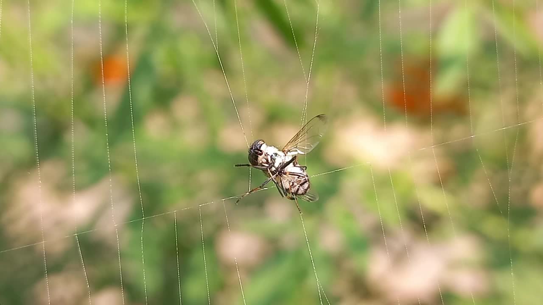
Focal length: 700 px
Judging from the image, the fly at 288,162 is about 0.4 inches long.
From the lens, the fly at 288,162 is about 2.4 inches away.
